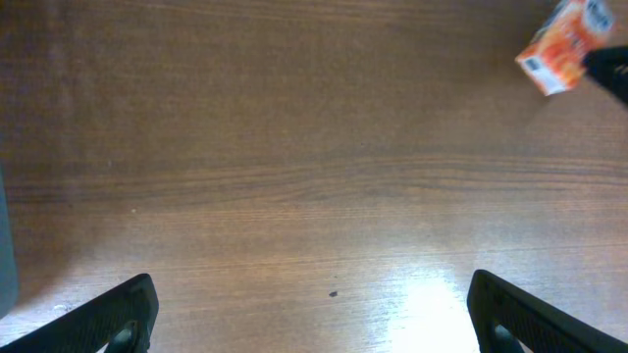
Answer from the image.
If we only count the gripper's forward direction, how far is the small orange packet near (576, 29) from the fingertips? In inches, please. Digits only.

10.4

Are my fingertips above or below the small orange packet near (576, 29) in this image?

below

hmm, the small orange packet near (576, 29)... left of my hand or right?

right

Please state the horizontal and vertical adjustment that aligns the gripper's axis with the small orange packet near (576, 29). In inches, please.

9.8 right, 2.6 up

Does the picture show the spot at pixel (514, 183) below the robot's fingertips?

no

